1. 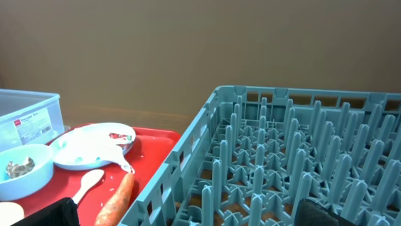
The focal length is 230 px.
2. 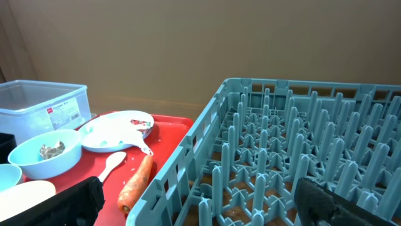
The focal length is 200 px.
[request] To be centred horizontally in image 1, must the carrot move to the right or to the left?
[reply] Right
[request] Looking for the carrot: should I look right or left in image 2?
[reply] Left
